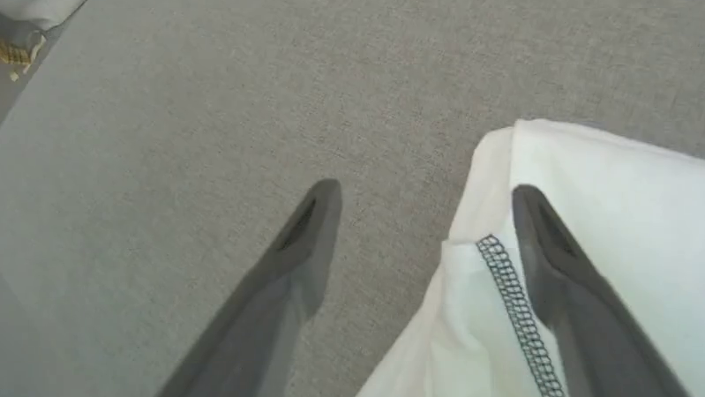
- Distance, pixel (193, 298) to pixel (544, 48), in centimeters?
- Approximately 21.7 centimeters.
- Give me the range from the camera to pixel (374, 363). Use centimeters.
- It's 18.4 centimeters away.
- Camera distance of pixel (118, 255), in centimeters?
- 28.4 centimeters.
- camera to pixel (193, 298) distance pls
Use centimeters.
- Its depth is about 24.1 centimeters.
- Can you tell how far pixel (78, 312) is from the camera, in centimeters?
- Estimated at 28.8 centimeters.
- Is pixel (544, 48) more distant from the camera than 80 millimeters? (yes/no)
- yes
